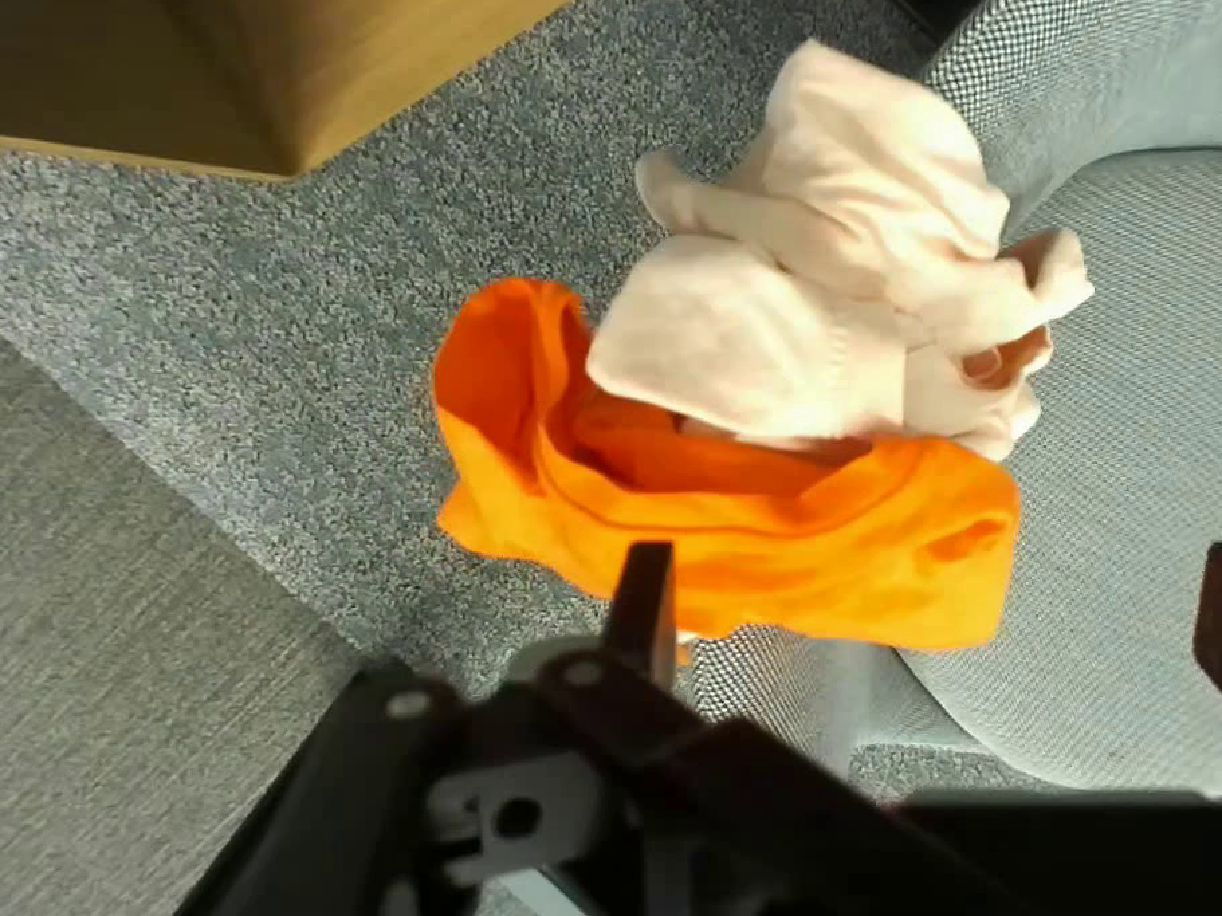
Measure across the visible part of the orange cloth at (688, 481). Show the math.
True size ≈ 18.0 cm
Endpoints: (435, 388), (1002, 598)
Size in pixels = sqrt((1002 - 435)^2 + (598 - 388)^2) = 605 px
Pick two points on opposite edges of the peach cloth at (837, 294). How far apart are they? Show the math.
True size ≈ 10.7 cm
Endpoints: (777, 444), (922, 86)
Size in pixels = sqrt((922 - 777)^2 + (444 - 86)^2) = 386 px
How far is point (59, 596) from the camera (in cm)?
112.2
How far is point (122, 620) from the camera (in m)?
1.135
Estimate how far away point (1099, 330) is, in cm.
62.8
